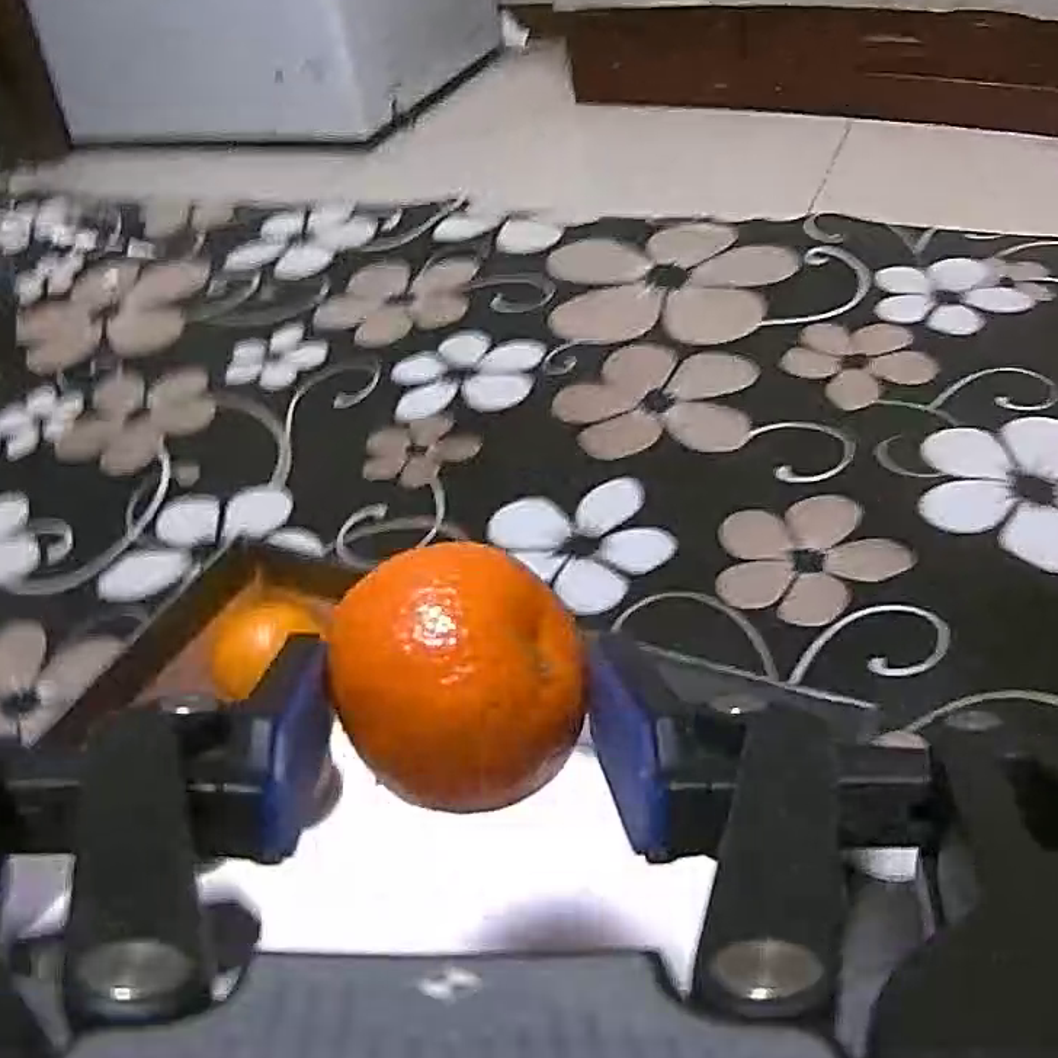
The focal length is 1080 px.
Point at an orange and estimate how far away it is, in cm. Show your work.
Position in the image: (455, 659)
Opposite edges: (455, 544), (455, 811)
Size in pixels = 811 - 544 = 267 px
Physical size ≈ 3.4 cm
Distance from the camera = focal length · physical size / size in pixels = 1080 · 3.4 / 267 = 13.8 cm
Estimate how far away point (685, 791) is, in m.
0.089
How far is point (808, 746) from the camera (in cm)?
8.4
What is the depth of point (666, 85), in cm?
178.2
